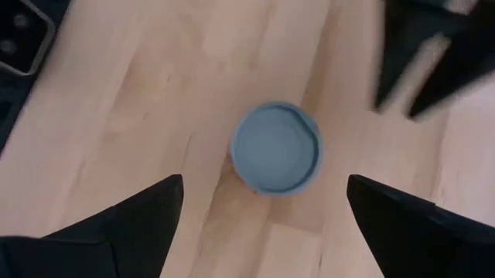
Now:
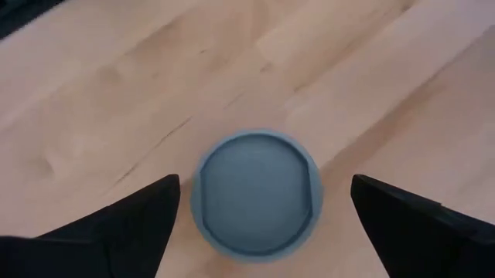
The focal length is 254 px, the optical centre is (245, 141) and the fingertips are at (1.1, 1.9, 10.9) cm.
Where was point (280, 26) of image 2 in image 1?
[210, 28]
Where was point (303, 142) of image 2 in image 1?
[279, 97]
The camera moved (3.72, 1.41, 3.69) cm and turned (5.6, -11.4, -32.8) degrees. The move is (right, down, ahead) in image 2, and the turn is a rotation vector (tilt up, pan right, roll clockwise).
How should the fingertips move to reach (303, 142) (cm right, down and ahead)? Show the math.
Same point in image 1: (279, 97)
Lens distortion: small
Without the rotation = (279, 97) rotated by (-5.6, 11.4, 32.8) degrees = (342, 160)
Shift in x = 342 − 303 = 39 px
Pixels from centre = 342 − 245 = 97 px
Depth = (focal length × move right − pixels from centre × move ahead) ÷ shift = (254 × 3.72 − 97 × 3.69) ÷ 39 = (944.88 − 357.93) ÷ 39 = 586.95 ÷ 39 = 15.1 cm
Right of the camera = (x − centre x) × depth ÷ focal length = (303 − 245) × 15.1 ÷ 254 = 3.4 cm
Down from the camera = (y − centre y) × depth ÷ focal length = (142 − 141) × 15.1 ÷ 254 = 0.1 cm
From the fingertips = (right, down, depth) − fingertips = (3.4, 0.1, 15.1) − (1.1, 1.9, 10.9) = (2.3, -1.8, 4.2) cm
Would closing now pinch that exact spot? no
